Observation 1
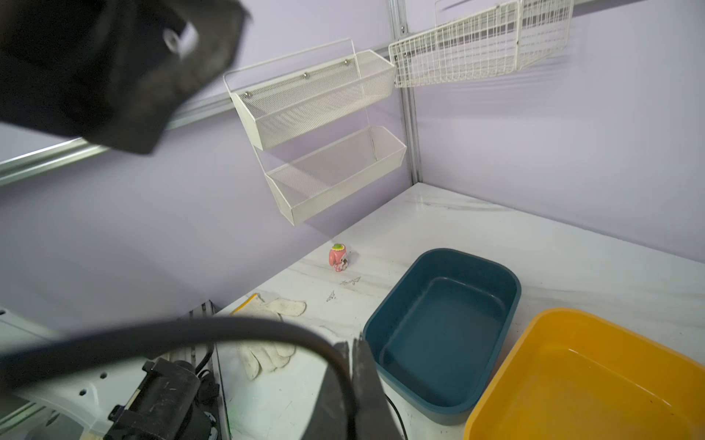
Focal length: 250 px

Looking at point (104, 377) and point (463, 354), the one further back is point (463, 354).
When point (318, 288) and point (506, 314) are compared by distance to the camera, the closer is point (506, 314).
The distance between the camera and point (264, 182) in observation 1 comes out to 60.8 centimeters.
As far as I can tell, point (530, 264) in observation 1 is 46.5 centimeters from the camera.
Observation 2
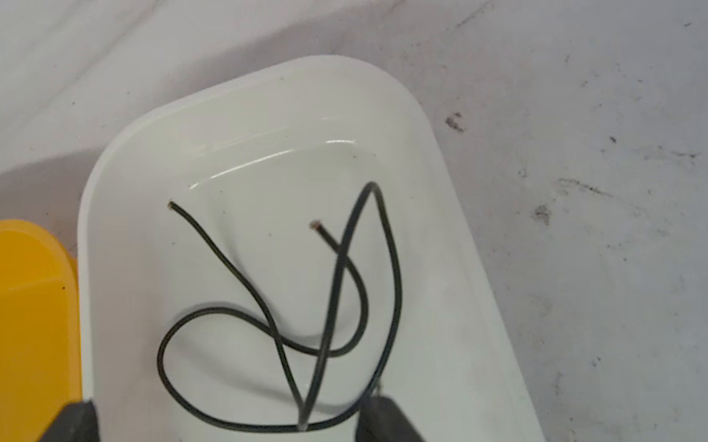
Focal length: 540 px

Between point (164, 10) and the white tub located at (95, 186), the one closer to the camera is the white tub located at (95, 186).
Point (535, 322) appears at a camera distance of 27.1 centimeters.
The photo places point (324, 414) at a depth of 26.8 centimeters.
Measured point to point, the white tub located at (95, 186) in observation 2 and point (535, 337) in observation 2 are 20.6 centimeters apart.
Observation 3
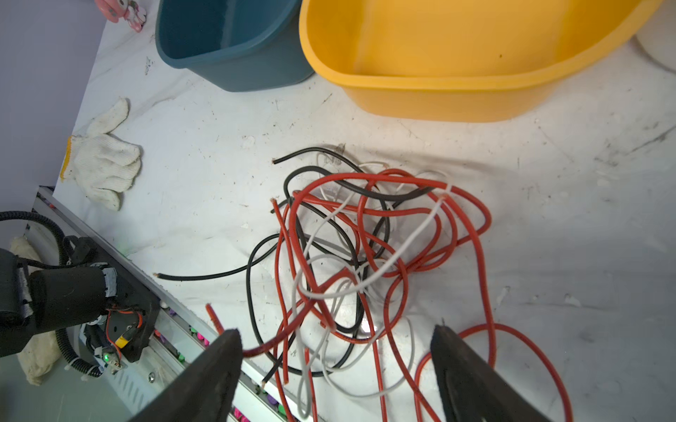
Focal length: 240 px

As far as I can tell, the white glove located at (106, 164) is 32.2 centimeters from the camera.
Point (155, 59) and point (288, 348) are 39.5 centimeters apart.
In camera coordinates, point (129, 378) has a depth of 27.0 centimeters.
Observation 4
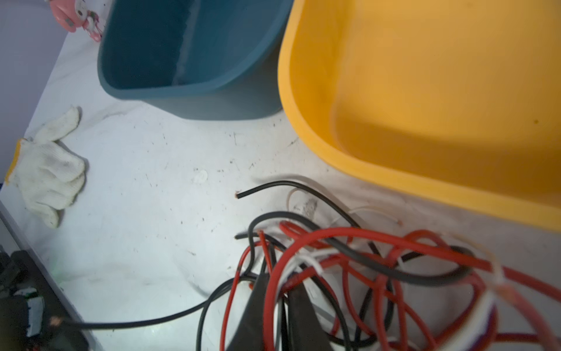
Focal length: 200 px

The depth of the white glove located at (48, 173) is 25.5 centimeters.
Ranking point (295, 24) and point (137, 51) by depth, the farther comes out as point (137, 51).
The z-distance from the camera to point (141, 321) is 17.3 centimeters.
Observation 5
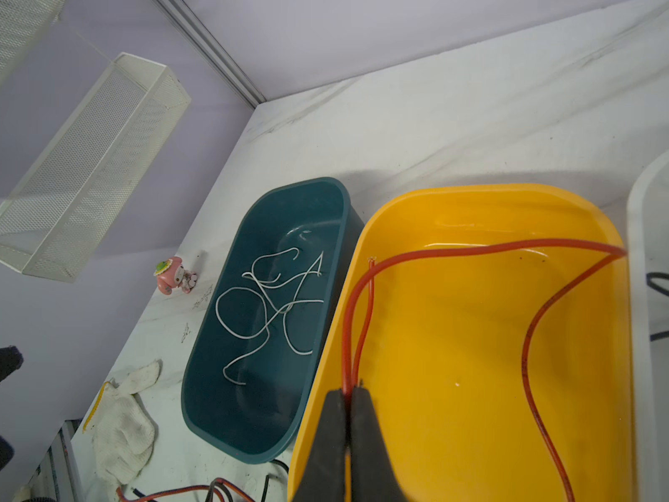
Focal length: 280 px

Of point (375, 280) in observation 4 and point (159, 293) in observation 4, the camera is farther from point (159, 293) in observation 4.
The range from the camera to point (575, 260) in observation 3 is 13.3 centimeters.
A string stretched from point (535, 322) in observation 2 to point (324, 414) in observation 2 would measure 10.0 centimeters.
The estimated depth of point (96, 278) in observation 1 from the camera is 49.3 centimeters.
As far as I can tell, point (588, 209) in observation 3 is 13.4 centimeters from the camera.
